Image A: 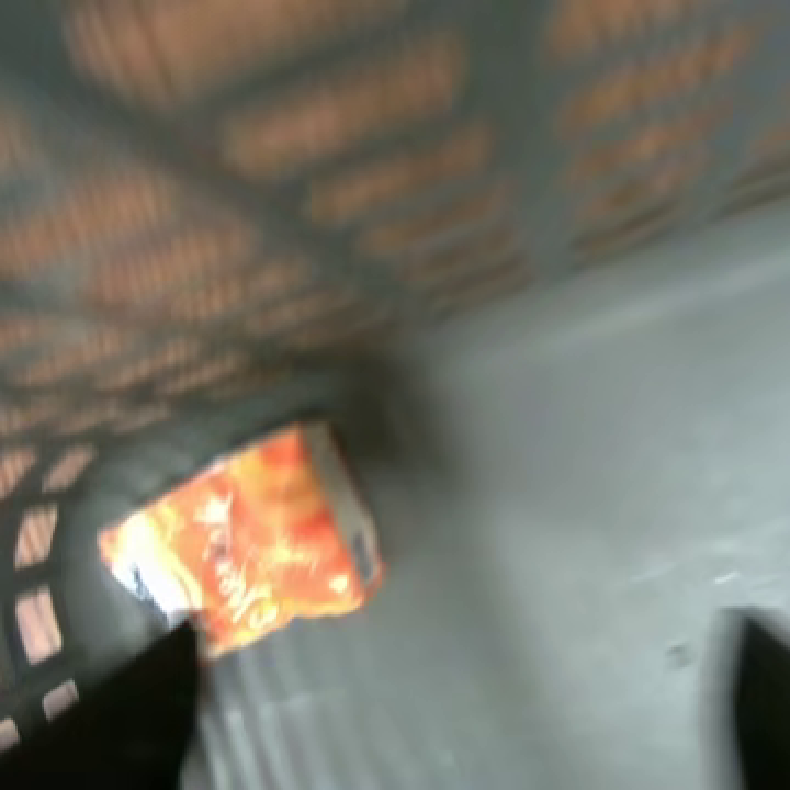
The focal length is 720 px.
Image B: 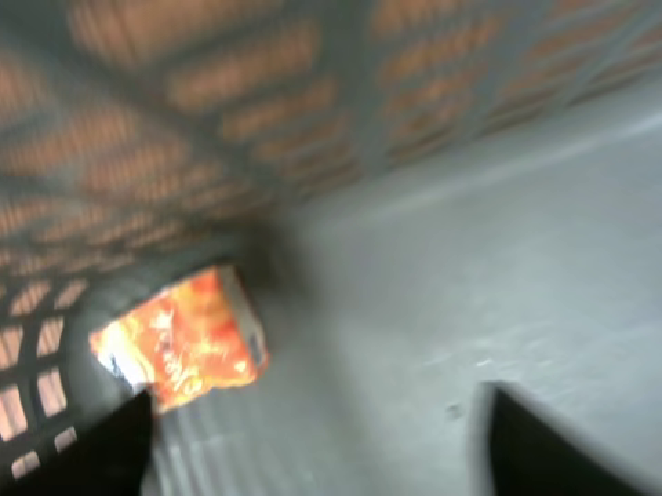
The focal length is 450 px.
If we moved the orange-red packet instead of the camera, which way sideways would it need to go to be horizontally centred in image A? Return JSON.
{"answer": "right"}
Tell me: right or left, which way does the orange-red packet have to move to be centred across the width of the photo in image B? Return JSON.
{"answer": "right"}
